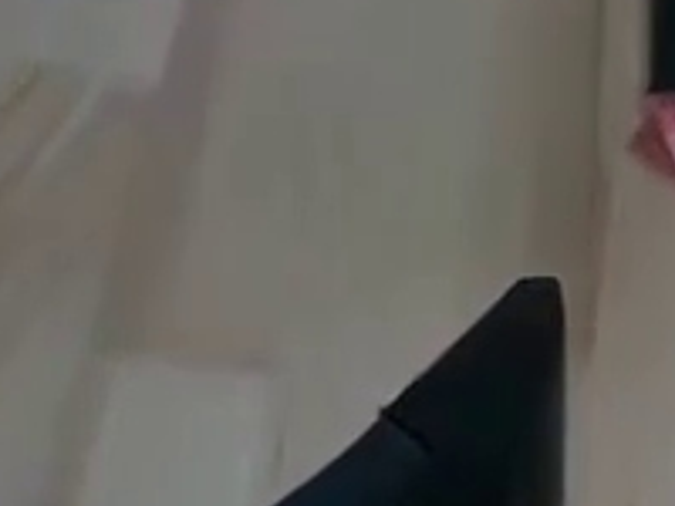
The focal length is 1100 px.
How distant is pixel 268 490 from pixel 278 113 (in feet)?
0.358

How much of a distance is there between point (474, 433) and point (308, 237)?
252 mm

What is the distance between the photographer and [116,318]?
30.7 centimetres

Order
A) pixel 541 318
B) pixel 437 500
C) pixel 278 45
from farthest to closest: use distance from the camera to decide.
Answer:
1. pixel 278 45
2. pixel 541 318
3. pixel 437 500

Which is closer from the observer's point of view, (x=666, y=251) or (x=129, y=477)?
(x=129, y=477)

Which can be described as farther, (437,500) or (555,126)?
(555,126)

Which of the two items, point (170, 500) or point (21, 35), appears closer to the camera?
point (170, 500)

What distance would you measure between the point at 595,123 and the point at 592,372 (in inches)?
3.33

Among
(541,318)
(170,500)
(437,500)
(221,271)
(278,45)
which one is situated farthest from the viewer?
(278,45)

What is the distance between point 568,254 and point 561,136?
0.041m

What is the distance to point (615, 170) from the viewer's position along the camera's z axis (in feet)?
1.150

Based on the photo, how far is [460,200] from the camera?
13.26 inches

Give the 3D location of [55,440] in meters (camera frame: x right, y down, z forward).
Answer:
(-0.068, 0.045, 0.294)

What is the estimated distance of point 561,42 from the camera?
36.3cm

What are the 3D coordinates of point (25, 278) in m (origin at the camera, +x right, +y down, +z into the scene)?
(-0.080, 0.006, 0.306)

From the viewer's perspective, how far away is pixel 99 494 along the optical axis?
0.960ft

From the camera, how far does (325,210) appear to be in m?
0.328

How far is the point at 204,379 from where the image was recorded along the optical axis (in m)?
0.306

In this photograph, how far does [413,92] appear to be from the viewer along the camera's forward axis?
346 mm

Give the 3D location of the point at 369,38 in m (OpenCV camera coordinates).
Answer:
(0.011, -0.068, 0.350)

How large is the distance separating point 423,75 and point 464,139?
25mm

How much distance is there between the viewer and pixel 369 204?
0.331m

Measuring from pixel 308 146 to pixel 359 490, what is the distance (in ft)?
0.885
